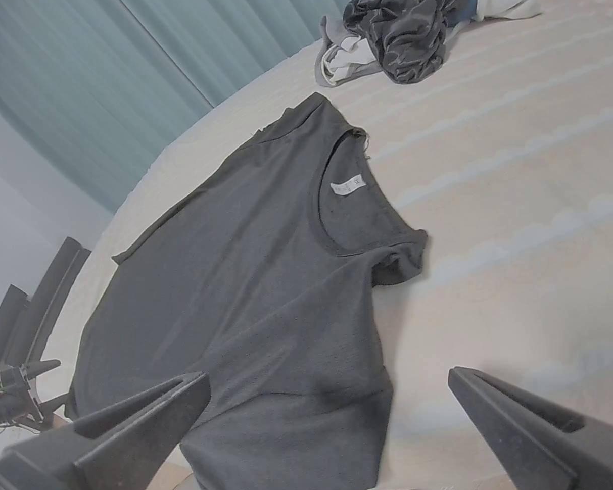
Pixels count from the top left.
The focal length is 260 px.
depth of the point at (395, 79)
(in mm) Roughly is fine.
I'd say 329 mm.
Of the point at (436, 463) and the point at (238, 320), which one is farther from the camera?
the point at (238, 320)
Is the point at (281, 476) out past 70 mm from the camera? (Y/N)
Y.
